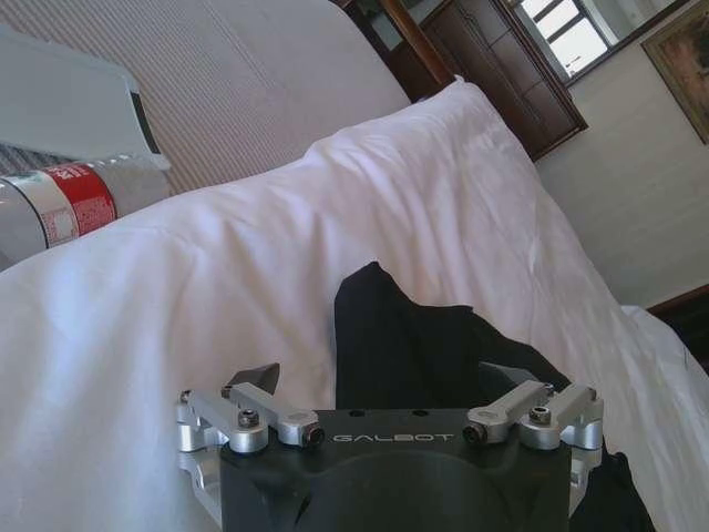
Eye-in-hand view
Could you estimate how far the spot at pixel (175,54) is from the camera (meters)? I'd estimate 0.580 m.
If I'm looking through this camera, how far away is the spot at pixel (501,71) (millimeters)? The camera is 2760 mm from the spot at pixel (501,71).
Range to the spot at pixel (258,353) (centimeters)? Roughly 21.9 cm from the viewpoint.
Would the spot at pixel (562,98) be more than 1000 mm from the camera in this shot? Yes
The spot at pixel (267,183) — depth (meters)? 0.322 m, roughly.
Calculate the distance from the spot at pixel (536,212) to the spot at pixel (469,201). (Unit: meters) Just about 0.428 m.
